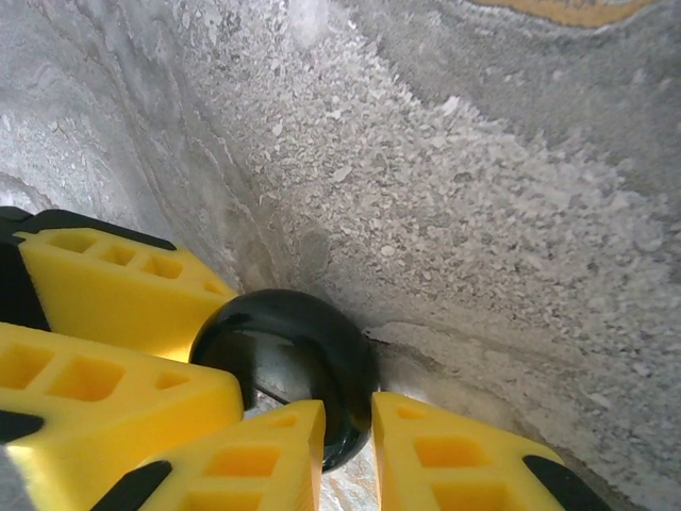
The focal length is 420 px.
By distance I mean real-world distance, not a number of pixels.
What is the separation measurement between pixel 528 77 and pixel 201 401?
3.26 inches

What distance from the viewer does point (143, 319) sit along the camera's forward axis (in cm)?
11.1

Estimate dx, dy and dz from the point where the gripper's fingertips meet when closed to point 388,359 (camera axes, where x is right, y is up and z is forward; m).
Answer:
(0.010, 0.010, 0.009)

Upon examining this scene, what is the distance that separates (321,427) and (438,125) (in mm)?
65

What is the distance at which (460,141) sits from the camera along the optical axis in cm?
7.6

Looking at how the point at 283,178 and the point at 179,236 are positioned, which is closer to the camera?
the point at 283,178

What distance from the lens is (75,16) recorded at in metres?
0.159

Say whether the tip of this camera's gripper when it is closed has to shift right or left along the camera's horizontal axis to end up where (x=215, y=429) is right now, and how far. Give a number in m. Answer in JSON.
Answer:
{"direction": "left", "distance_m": 0.027}

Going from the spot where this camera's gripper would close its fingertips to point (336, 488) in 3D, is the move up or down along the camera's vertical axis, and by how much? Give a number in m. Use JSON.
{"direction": "down", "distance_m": 0.039}

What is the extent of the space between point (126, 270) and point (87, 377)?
36mm

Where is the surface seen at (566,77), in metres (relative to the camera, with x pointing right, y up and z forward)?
(0.034, 0.027, 0.062)

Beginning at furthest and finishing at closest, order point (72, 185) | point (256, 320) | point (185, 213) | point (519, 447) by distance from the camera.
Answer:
point (72, 185)
point (185, 213)
point (256, 320)
point (519, 447)

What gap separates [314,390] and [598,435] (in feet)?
0.180

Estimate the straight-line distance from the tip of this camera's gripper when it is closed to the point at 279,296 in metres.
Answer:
0.031

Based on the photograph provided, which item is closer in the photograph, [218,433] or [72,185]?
[218,433]

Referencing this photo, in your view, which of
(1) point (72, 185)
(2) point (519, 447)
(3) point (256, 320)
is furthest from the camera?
(1) point (72, 185)

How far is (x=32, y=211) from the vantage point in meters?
0.274

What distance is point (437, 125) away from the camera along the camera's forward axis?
7.8cm

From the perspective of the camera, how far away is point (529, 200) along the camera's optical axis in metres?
0.071

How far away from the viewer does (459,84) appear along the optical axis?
73mm

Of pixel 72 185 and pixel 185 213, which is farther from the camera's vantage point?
pixel 72 185

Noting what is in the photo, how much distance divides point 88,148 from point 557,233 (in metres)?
0.196

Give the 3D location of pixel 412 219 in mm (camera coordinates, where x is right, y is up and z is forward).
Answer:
(15, 8, 87)

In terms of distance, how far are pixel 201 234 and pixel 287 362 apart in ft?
0.228

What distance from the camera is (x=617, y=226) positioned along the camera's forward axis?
6.3 centimetres

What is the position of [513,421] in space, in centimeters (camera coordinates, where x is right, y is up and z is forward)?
(3.5, -3.4, 8.4)

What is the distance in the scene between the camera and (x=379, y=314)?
100mm
